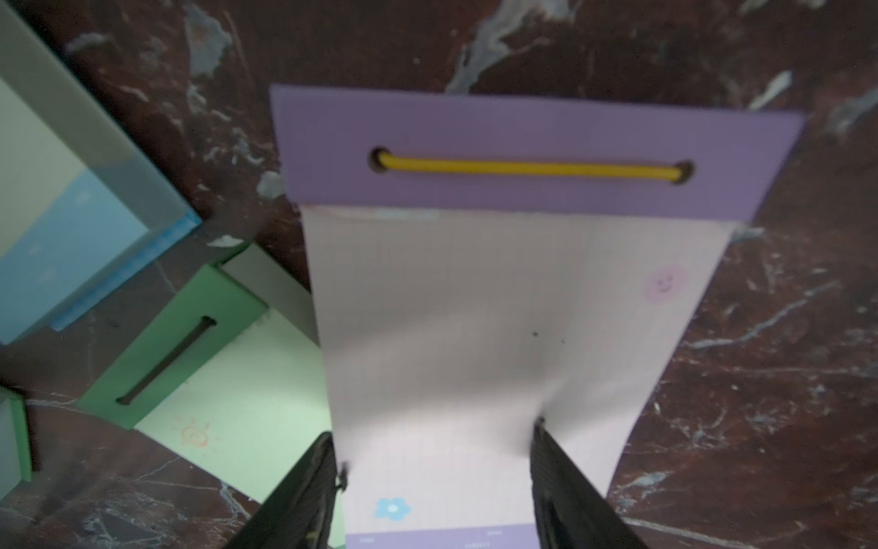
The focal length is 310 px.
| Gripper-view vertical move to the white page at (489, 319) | up |
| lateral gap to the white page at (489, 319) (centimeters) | right: 1.4 |
